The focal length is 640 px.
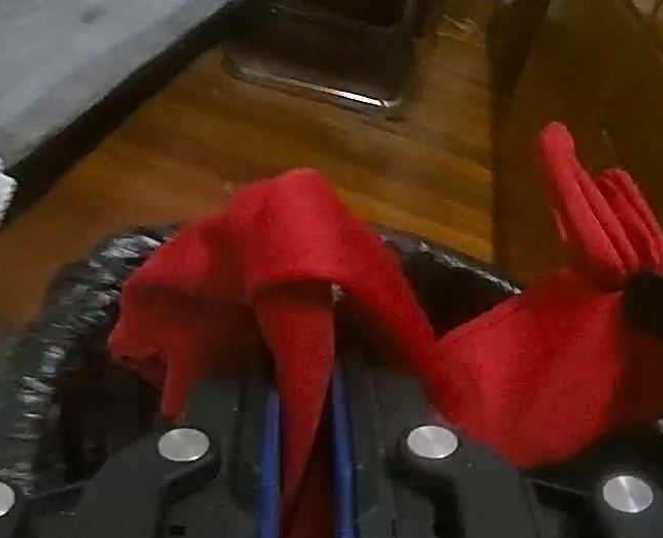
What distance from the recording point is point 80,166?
113.0cm

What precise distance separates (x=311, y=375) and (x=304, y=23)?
1890mm

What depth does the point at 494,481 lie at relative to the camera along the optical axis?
77 mm

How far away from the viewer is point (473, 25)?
89.64 inches

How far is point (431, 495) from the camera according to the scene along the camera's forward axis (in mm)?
79

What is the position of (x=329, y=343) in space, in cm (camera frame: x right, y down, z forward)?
(0.0, 1.2, 9.7)

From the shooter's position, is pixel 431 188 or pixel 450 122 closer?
pixel 431 188

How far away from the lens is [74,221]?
3.384ft

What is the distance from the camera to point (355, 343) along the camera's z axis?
0.341 ft

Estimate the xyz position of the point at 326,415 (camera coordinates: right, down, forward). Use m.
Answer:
(-0.001, 0.023, 0.097)

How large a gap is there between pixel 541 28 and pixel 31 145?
1.194 m

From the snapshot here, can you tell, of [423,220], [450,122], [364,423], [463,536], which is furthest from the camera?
[450,122]

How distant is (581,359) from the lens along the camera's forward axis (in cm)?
18.7

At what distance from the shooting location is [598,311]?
0.621 ft

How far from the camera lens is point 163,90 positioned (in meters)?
1.396

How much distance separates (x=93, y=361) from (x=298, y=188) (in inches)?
7.24

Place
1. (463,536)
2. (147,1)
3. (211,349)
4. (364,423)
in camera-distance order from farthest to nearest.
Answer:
1. (147,1)
2. (211,349)
3. (364,423)
4. (463,536)

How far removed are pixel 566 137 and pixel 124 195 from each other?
1.008 m

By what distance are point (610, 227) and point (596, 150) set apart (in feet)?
2.477

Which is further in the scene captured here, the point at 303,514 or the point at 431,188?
the point at 431,188

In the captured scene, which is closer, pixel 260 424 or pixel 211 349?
pixel 260 424

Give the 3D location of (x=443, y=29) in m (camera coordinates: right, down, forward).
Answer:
(0.425, -0.874, 2.196)

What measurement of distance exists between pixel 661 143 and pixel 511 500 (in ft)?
2.344
